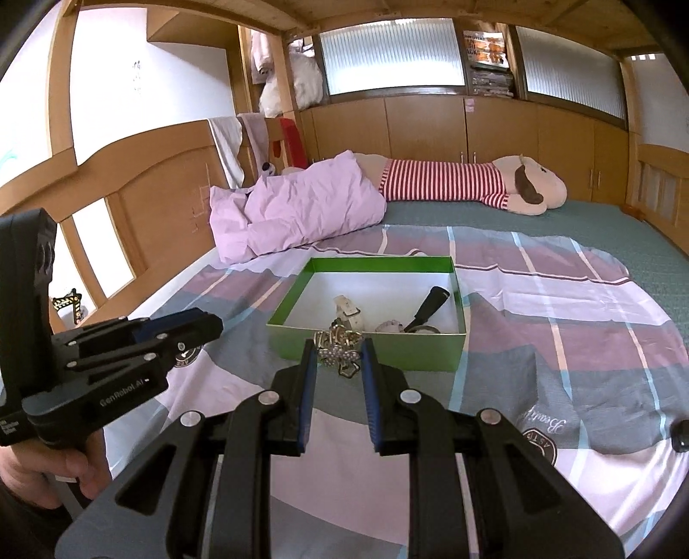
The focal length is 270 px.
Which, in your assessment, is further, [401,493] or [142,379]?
[401,493]

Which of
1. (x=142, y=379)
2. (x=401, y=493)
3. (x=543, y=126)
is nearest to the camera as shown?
(x=142, y=379)

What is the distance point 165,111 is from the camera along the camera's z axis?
1.55 metres

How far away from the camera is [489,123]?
3.062 feet

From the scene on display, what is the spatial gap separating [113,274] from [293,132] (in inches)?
40.91

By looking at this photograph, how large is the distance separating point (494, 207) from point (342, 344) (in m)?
0.98

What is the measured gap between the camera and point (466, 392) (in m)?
0.30

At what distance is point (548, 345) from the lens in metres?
0.32

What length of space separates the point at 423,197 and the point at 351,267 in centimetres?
65.4

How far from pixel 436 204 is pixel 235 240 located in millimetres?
750

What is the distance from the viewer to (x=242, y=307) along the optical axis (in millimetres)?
522

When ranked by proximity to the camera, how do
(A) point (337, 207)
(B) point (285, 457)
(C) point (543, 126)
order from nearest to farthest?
1. (B) point (285, 457)
2. (A) point (337, 207)
3. (C) point (543, 126)

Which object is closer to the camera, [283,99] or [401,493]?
[401,493]

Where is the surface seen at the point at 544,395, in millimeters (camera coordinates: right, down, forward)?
(251, 142, 231)

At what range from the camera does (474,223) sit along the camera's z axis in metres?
0.76

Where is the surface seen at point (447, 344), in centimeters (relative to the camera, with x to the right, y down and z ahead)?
(13.3, 8.0, 30.6)

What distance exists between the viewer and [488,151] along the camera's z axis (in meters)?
1.01

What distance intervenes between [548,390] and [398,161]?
106.9 cm

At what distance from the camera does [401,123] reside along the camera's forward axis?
1.08 m

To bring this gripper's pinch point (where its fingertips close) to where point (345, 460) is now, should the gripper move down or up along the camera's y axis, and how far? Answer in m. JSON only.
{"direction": "down", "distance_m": 0.166}

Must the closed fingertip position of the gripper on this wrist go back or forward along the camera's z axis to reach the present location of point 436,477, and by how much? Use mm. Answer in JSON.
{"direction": "back", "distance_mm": 85}

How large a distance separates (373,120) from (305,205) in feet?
2.36

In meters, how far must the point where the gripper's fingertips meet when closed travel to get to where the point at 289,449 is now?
0.07

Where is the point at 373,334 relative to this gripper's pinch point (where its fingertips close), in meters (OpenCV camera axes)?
(0.040, 0.031, 0.195)

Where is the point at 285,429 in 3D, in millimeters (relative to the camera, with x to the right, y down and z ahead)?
(-16, 43, 66)

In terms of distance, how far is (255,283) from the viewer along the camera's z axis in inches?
23.35
